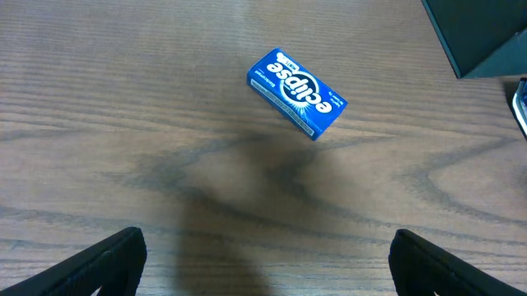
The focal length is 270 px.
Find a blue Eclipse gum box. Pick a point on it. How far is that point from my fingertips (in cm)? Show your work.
Where the fingertips would meet: at (262, 243), depth ≈ 9.5 cm
Blue Eclipse gum box: at (293, 90), depth ≈ 20.9 cm
Ahead = object depth - fingertip depth = 20.9 - 9.5 = 11.4 cm
Right of the fingertips ≈ 2.3 cm
Down from the fingertips ≈ -7.9 cm
Total distance = sqrt(ahead^2 + right^2 + down^2) = sqrt(11.4^2 + 2.3^2 + (-7.9)^2) = 14.1 cm
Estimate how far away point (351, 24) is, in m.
0.270
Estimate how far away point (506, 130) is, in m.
0.239
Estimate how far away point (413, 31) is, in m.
0.273
